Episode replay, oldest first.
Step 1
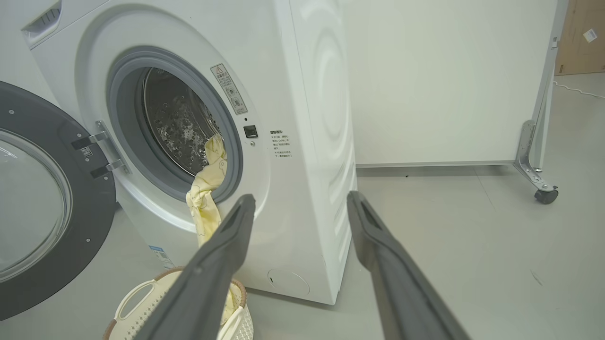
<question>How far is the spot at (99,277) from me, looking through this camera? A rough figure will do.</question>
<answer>811 mm</answer>
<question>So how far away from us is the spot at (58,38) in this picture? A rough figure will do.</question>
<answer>410 mm</answer>
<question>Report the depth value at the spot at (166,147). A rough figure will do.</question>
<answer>621 mm</answer>
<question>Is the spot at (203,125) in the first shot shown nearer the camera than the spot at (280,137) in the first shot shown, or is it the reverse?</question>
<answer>the spot at (280,137) in the first shot shown</answer>
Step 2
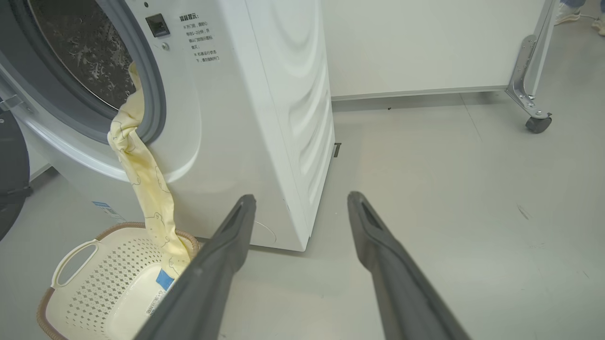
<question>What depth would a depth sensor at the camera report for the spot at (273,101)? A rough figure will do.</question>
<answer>329 mm</answer>
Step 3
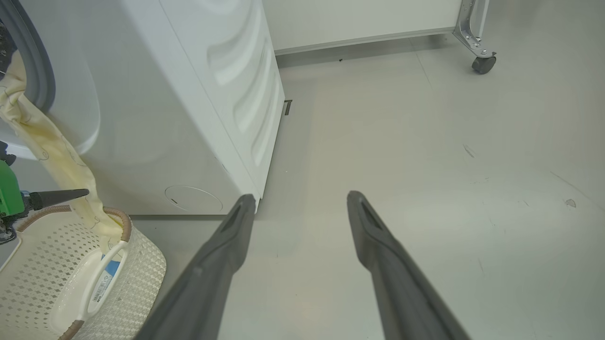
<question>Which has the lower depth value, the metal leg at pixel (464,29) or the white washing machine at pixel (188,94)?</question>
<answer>the white washing machine</answer>
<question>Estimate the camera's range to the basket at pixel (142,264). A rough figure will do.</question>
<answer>393 mm</answer>
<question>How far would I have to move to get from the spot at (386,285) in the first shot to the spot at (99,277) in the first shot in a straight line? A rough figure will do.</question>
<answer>1129 mm</answer>
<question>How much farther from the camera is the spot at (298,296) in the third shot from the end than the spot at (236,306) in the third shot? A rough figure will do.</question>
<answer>184 mm</answer>
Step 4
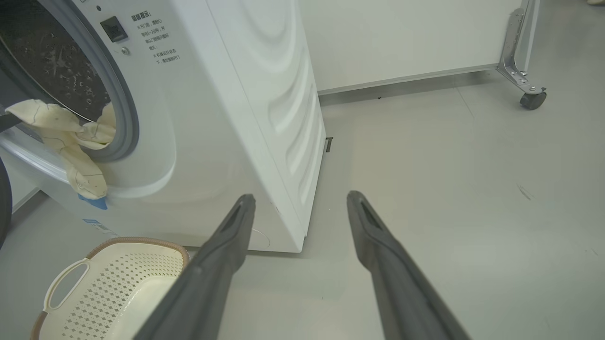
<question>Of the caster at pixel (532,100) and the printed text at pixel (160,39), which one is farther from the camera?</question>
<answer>the caster</answer>
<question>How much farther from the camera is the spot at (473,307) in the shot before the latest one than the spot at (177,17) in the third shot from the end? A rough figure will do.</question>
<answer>114 mm</answer>
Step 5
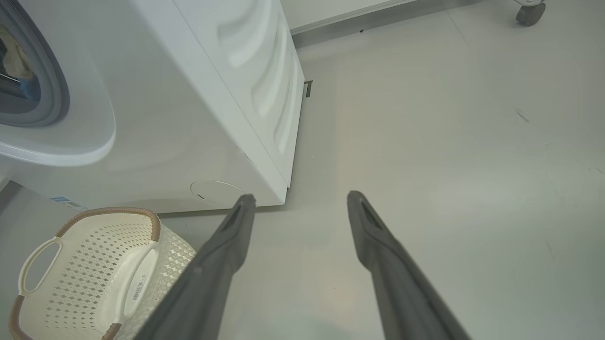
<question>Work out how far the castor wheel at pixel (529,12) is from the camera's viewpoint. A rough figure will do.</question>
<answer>563 mm</answer>
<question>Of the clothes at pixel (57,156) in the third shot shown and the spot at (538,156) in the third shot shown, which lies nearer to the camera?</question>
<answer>the clothes at pixel (57,156) in the third shot shown</answer>
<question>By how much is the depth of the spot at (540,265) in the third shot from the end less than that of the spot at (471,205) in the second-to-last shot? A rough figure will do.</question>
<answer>144 mm</answer>
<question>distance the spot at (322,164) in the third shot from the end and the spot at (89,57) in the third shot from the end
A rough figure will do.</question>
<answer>450 mm</answer>
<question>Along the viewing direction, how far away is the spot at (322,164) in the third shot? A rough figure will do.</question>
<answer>572 mm</answer>
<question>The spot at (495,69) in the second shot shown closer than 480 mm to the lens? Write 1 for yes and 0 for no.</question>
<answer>0</answer>
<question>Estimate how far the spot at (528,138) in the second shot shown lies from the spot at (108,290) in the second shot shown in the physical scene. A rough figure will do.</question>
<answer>1201 mm</answer>
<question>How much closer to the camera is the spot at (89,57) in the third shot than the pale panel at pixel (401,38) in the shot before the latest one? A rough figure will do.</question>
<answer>522 mm</answer>
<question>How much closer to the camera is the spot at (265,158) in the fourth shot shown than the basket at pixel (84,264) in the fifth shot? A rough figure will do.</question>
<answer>125 mm</answer>
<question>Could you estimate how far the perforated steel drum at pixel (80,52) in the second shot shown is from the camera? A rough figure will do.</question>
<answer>434 mm</answer>
